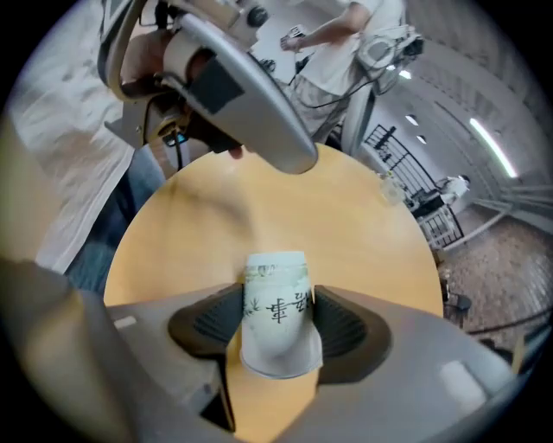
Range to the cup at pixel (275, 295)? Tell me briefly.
8.6 cm.
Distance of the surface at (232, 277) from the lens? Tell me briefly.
Somewhere near 14.6 cm.
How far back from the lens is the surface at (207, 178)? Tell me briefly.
Around 20.7 cm.
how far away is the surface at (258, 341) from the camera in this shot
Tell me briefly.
About 7.8 cm from the camera.
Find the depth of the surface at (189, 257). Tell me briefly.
Its depth is about 14.0 cm.
